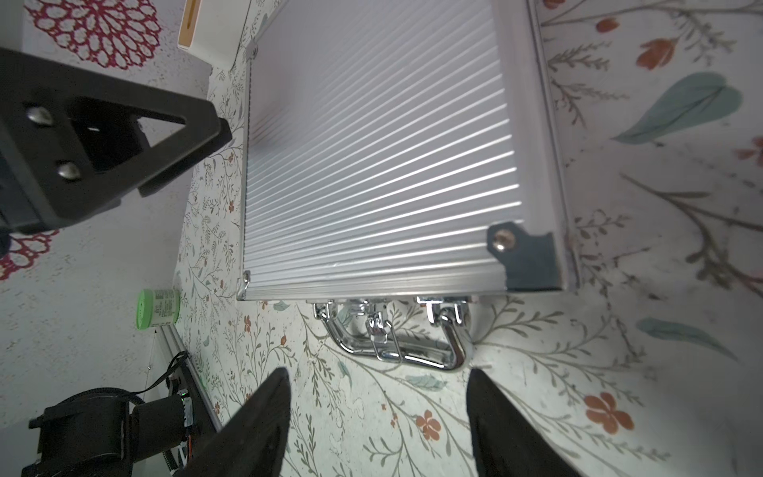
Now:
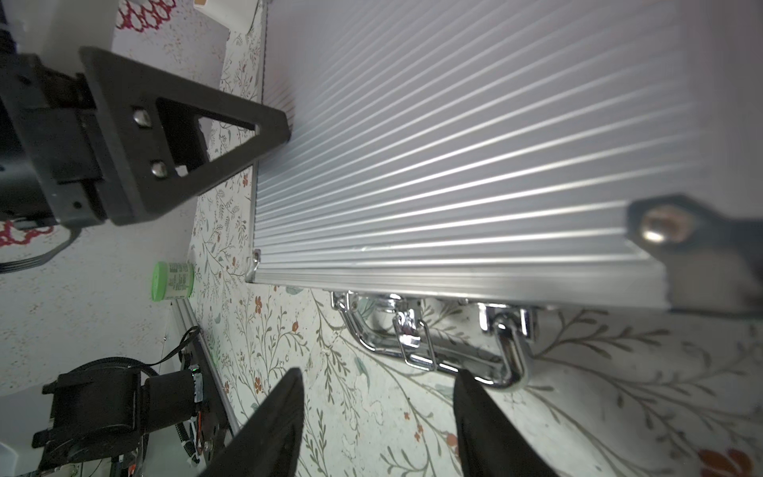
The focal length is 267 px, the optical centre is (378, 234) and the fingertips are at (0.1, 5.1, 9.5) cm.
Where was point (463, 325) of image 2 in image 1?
[424, 323]
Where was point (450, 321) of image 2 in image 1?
[414, 321]
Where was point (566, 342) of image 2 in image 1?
[498, 328]
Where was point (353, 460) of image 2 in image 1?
[340, 455]
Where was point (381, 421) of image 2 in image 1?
[362, 416]
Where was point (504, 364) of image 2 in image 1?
[451, 350]
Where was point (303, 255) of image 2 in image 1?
[287, 273]
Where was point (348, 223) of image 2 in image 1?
[322, 245]
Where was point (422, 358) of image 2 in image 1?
[391, 353]
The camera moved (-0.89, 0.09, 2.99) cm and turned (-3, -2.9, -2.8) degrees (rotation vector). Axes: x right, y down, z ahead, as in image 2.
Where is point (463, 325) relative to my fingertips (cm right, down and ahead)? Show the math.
In image 1: (424, 323)
Lens distortion: small
With the camera's turn undone = (424, 323) rotated by (3, 2.9, 2.8) degrees = (433, 311)
Disparity in x = 433 - 463 = -30 px
Pixels from centre = 433 - 378 = 55 px
Depth = (focal length * move right - pixels from centre * move ahead) / disparity = (267 * (-0.89) - 55 * 2.99) / (-30) = (-237.63 - 164.45) / (-30) = -402.08 / (-30) = 13.4 cm
Right of the camera ~ 4.3 cm
Down from the camera ~ 4.3 cm
Offset = (right, down, depth) - fingertips = (4.3, 4.3, 13.4) - (0.1, 5.1, 9.5) = (4.2, -0.8, 3.9) cm
Between the fingers? no
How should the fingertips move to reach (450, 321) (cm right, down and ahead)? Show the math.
In image 1: (414, 321)
Lens distortion: small
With the camera's turn undone = (414, 321) rotated by (3, 2.9, 2.8) degrees = (423, 308)
Disparity in x = 423 - 450 = -27 px
Pixels from centre = 423 - 378 = 45 px
Depth = (focal length * move right - pixels from centre * move ahead) / disparity = (267 * (-0.89) - 45 * 2.99) / (-27) = (-237.63 - 134.55) / (-27) = -372.18 / (-27) = 13.8 cm
Right of the camera ~ 3.8 cm
Down from the camera ~ 4.2 cm
Offset = (right, down, depth) - fingertips = (3.8, 4.2, 13.8) - (0.1, 5.1, 9.5) = (3.7, -0.9, 4.3) cm
Between the fingers? no
